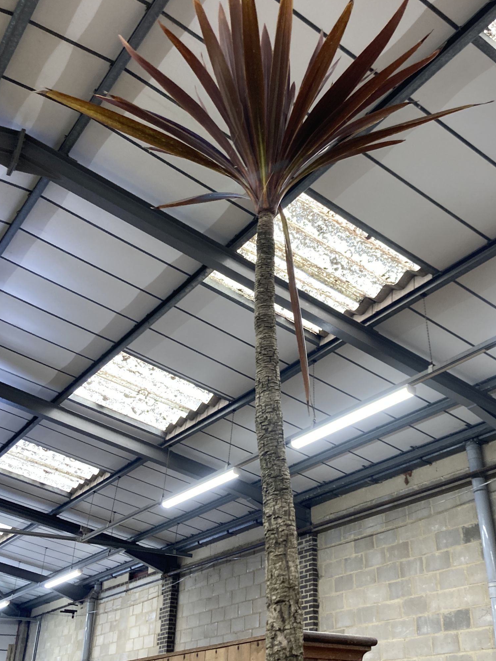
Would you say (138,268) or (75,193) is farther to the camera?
(138,268)

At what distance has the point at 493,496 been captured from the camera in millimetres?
6881

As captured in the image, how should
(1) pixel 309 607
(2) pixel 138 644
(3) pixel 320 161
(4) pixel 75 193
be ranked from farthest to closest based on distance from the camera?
(2) pixel 138 644 > (1) pixel 309 607 > (4) pixel 75 193 > (3) pixel 320 161

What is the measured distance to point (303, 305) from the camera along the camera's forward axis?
5529 millimetres

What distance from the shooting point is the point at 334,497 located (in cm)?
908

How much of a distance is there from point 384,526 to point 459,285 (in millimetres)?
3784

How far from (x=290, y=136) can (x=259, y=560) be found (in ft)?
29.3

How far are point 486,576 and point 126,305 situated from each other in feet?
14.2

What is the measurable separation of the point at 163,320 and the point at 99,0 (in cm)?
310

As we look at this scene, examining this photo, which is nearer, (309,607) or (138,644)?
(309,607)

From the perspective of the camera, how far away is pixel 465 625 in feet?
22.2

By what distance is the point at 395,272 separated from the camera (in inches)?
217

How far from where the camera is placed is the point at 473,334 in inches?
229

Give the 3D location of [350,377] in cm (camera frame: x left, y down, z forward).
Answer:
(-100, 46, 676)

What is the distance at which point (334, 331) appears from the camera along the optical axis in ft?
18.8

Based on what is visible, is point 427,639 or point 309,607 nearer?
point 427,639

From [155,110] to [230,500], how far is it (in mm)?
6398

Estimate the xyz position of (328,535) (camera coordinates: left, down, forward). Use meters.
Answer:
(-1.03, 2.63, 8.93)

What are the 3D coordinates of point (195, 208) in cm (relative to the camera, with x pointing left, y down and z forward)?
(39, -91, 519)

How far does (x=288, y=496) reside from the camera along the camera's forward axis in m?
1.51

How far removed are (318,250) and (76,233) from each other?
199 centimetres

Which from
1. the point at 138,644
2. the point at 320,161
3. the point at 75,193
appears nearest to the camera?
the point at 320,161

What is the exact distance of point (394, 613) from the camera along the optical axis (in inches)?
299
